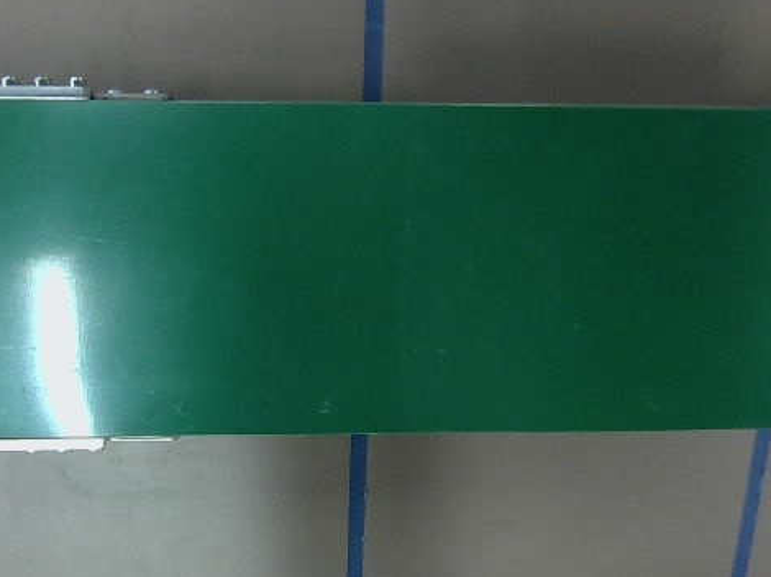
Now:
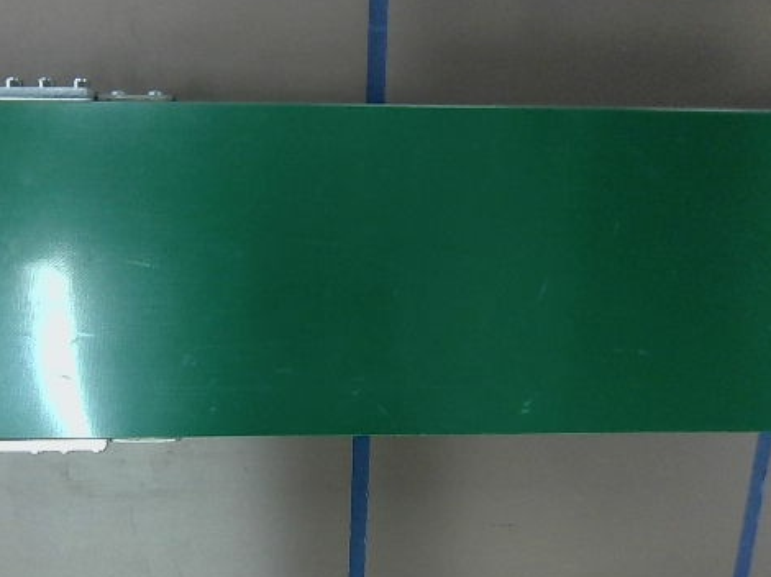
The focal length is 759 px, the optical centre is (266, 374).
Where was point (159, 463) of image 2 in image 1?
[157, 462]
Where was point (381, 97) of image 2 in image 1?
[378, 95]
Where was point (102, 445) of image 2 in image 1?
[99, 444]
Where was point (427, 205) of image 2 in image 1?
[424, 203]
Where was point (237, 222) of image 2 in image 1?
[233, 220]
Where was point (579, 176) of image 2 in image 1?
[576, 174]
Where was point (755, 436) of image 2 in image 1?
[753, 434]
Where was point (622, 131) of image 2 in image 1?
[619, 129]
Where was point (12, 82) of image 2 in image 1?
[8, 81]
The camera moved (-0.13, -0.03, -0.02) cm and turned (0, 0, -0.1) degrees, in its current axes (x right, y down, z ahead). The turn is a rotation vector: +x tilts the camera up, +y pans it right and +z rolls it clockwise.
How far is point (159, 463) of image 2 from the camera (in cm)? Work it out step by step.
Match in image 1: (157, 462)
Lens distortion: small
Corrected for the turn = (157, 462) rotated by (0, 0, 0.1) degrees = (157, 462)
Shift in x = 157 − 159 = -2 px, too small to triangulate
Depth by eye ≈ 43.3 cm
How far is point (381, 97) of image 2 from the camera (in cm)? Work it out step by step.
Match in image 1: (378, 95)
Lens distortion: small
Corrected for the turn = (378, 95) rotated by (0, 0, 0.1) degrees = (378, 95)
Shift in x = 378 − 381 = -3 px, too small to triangulate
Depth by eye ≈ 39.2 cm
